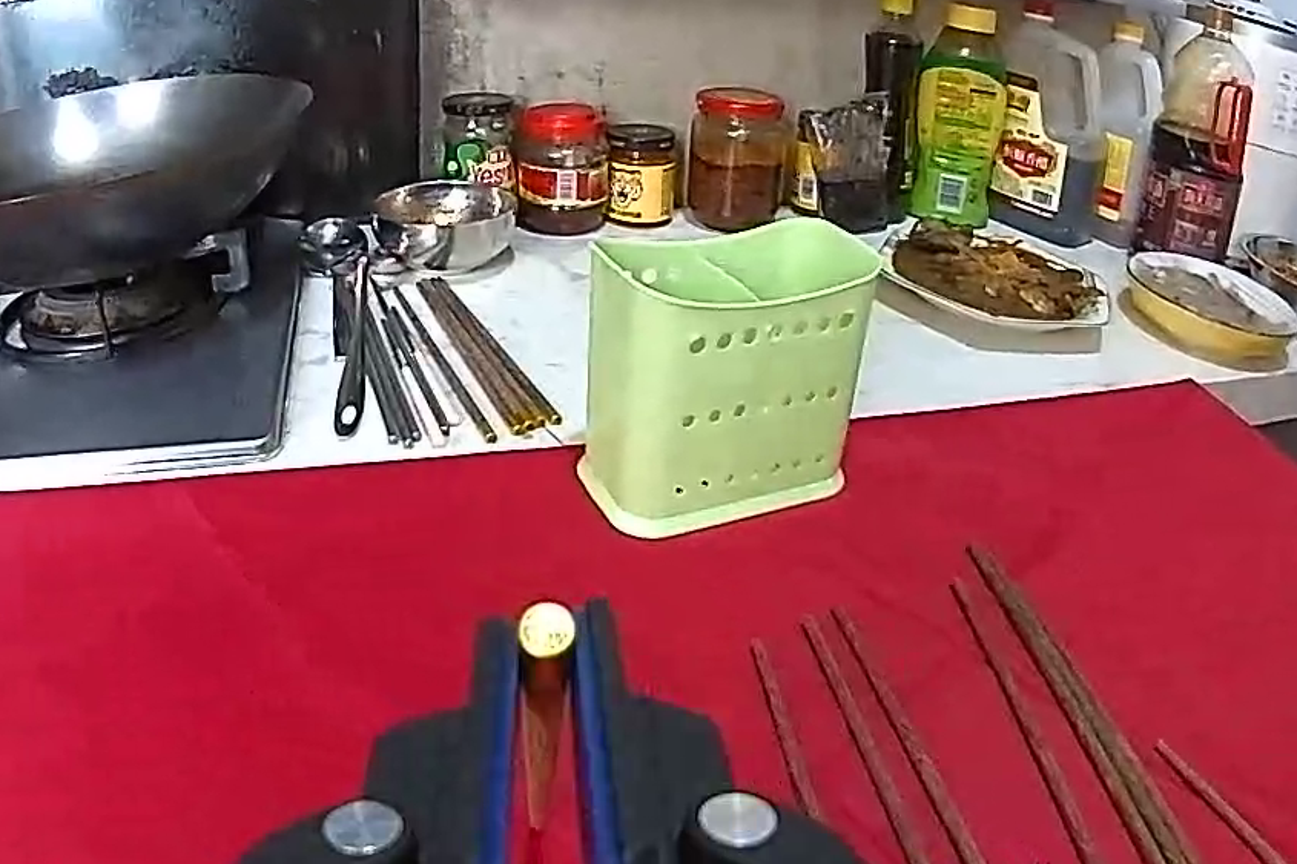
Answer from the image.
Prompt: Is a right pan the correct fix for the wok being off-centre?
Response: no

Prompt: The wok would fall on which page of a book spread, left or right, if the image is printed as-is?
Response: left

